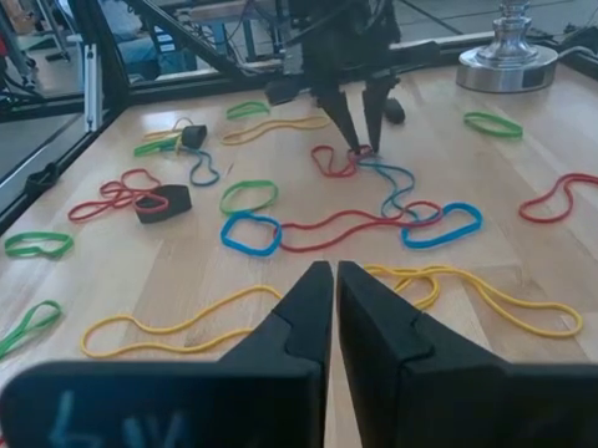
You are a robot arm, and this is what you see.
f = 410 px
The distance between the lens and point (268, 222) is 36.4 cm.
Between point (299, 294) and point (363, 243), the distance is 24.4 cm.
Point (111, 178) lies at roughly 48.1 cm from the camera.
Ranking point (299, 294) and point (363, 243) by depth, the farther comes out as point (363, 243).
